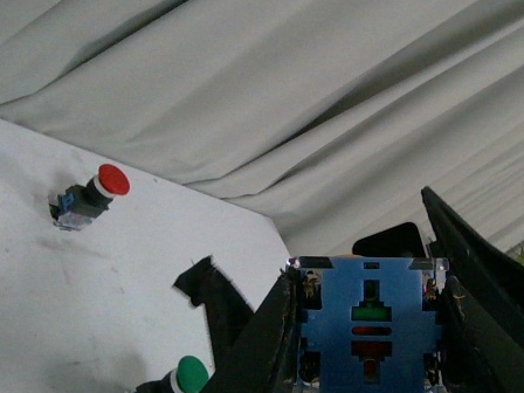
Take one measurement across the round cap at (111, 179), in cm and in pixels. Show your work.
True size ≈ 2.9 cm
Endpoints: (98, 179), (128, 179)
Size in pixels = 128 - 98 = 30 px
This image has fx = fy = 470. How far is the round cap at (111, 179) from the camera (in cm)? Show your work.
Depth = focal length · true size / size in pixels = 470 · 2.9 / 30 = 45.4 cm
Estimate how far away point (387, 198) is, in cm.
97.7
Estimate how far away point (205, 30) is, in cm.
48.3
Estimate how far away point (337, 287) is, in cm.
9.3
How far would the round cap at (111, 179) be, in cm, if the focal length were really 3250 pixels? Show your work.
Depth = focal length · true size / size in pixels = 3250 · 2.9 / 30 = 314.2 cm
